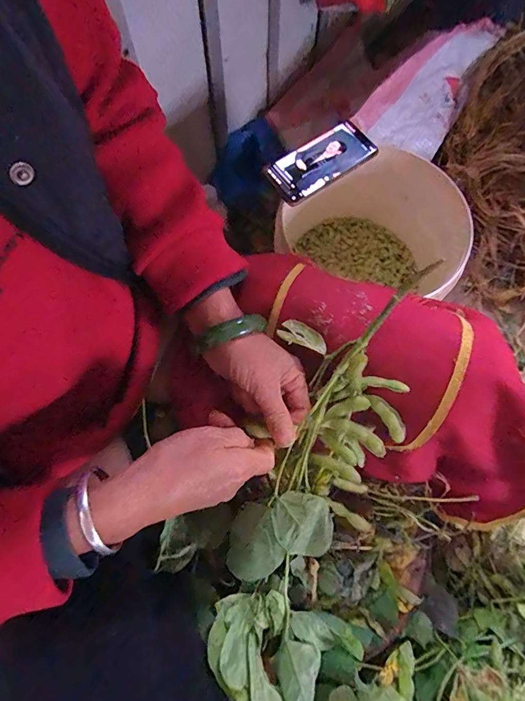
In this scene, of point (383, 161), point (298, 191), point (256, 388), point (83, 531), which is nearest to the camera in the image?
point (83, 531)

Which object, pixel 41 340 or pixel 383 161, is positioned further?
pixel 383 161

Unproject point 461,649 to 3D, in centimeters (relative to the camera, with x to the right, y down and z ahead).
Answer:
(20.0, 29.9, 40.5)

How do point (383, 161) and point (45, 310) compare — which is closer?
point (45, 310)

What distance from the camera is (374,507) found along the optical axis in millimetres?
425

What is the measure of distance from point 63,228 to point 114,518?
0.18m

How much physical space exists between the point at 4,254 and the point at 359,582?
0.40 m

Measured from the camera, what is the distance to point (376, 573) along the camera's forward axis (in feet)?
1.34

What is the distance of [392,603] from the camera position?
0.40 m

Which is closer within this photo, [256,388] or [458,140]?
[256,388]

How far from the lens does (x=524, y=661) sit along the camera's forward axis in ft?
1.32

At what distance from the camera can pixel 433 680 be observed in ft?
1.40

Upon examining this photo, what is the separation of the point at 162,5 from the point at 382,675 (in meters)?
0.82

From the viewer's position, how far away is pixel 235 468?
0.960ft

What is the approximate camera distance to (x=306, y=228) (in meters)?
0.75

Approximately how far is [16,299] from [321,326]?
0.760 feet

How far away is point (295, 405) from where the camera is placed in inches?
13.89

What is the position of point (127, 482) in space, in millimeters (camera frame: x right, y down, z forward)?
(-86, 84, 257)

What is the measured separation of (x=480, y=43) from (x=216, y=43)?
56.3cm

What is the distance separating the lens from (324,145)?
0.58 metres

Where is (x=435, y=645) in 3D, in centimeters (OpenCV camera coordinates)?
(17.9, 30.5, 41.7)

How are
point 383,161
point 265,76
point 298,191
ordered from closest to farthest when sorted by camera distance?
point 298,191, point 383,161, point 265,76

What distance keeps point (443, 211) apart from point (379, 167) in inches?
4.79
